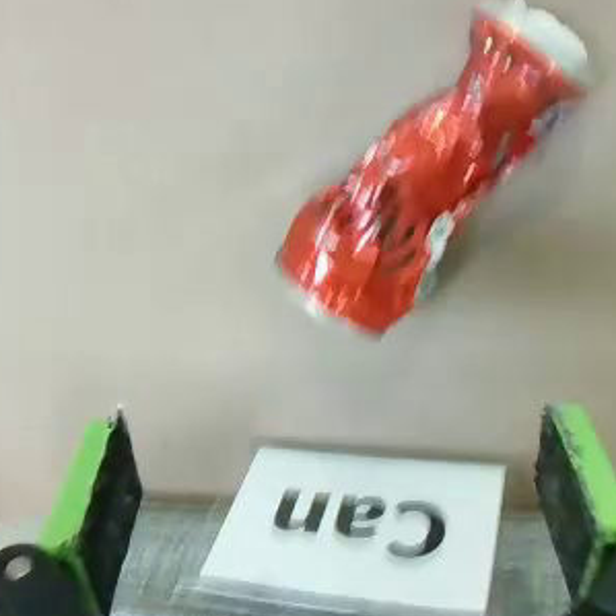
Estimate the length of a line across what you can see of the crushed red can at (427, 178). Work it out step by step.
Real size ≈ 12.9 cm
Edges: (311, 311), (563, 25)
Apparent size = √((563 − 311)² + (311 − 25)²) = 381 px
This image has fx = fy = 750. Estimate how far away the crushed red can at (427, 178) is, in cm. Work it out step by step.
Distance from the camera = focal length × real size / apparent size = 750 × 12.9 / 381 = 25.4 cm
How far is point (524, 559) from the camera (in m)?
0.270
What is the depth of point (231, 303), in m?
0.323
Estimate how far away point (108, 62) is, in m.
0.320
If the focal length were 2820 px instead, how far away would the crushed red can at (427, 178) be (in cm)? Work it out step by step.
Distance from the camera = focal length × real size / apparent size = 2820 × 12.9 / 381 = 95.5 cm
